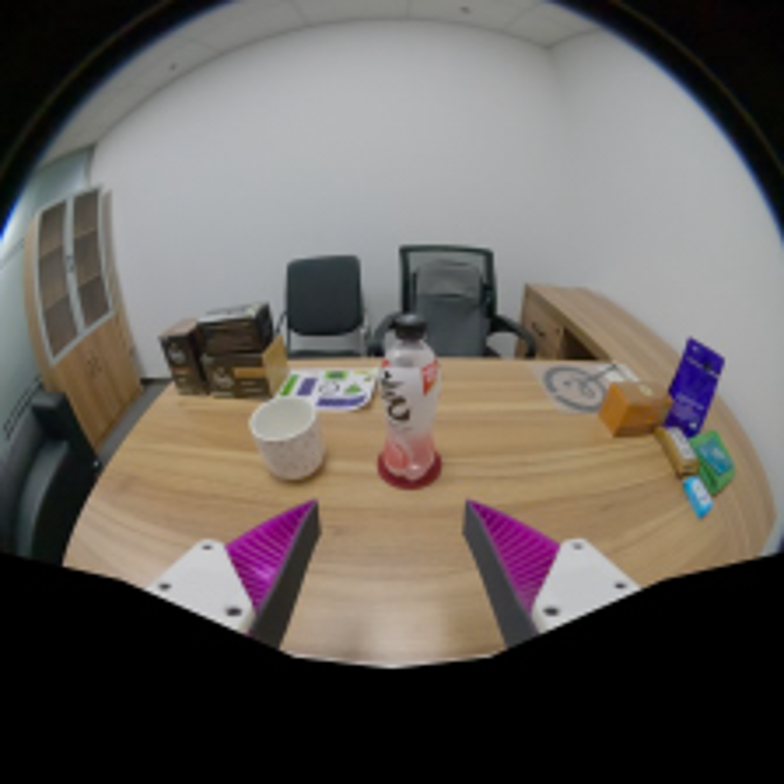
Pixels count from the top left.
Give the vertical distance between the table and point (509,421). 0 millimetres
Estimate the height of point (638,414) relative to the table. 50 millimetres
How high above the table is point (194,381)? 41 millimetres
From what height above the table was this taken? 323 millimetres
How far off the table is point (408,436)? 86 millimetres
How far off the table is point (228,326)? 156 millimetres
